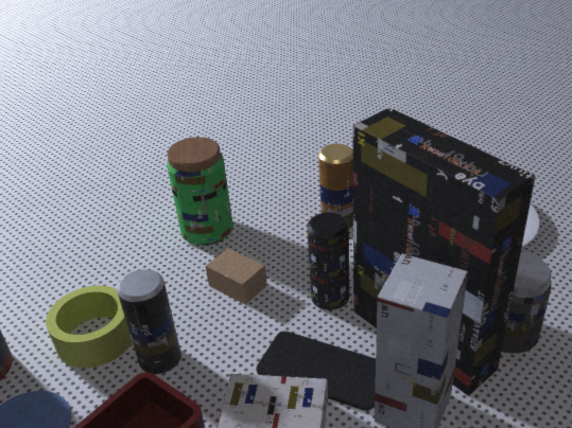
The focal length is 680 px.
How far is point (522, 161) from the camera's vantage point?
3.868 ft

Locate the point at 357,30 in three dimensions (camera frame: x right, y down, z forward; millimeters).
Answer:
(177, -458, 1684)

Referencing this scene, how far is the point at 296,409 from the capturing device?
0.75 meters

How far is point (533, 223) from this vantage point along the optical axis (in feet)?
3.34

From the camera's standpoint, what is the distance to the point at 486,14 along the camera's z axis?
67.95 inches

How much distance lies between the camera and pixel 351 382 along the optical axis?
81.1cm

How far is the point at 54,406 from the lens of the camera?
82.5 centimetres

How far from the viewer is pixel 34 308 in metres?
0.97

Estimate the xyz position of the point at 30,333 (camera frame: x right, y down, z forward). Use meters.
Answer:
(-0.338, 0.159, 0.929)

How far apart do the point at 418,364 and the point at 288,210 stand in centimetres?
47.4

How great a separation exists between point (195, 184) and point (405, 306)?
1.415ft

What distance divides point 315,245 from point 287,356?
0.14 meters

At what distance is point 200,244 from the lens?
41.03 inches

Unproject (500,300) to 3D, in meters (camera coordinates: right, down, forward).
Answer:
(0.234, 0.094, 0.724)

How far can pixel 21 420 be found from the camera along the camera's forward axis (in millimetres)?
812
